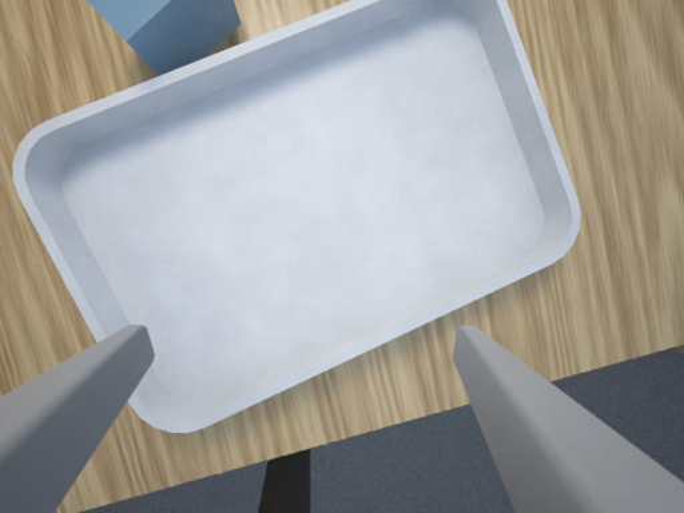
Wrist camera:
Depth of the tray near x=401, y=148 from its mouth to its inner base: 28 mm
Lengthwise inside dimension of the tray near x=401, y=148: 328 mm
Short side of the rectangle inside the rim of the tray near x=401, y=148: 206 mm
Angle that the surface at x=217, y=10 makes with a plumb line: 0 degrees
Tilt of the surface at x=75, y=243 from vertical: 0 degrees
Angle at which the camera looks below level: 83 degrees
